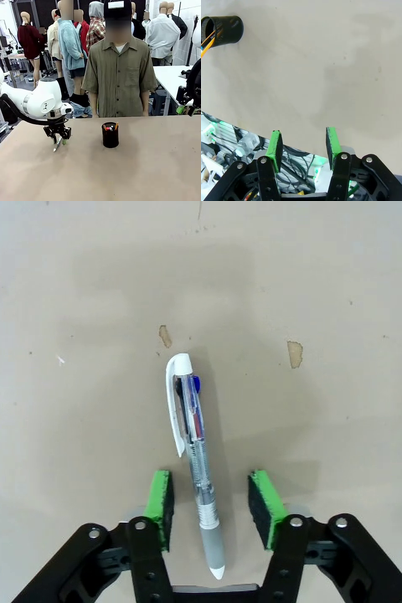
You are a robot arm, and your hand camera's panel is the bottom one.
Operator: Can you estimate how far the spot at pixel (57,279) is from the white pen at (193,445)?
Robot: 10.2 centimeters
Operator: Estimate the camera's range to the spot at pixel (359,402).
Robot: 13.5 centimeters
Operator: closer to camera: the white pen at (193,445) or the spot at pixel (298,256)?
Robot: The spot at pixel (298,256)
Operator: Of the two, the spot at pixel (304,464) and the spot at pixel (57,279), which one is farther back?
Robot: The spot at pixel (304,464)
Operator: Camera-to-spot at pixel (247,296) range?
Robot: 12.3 centimeters
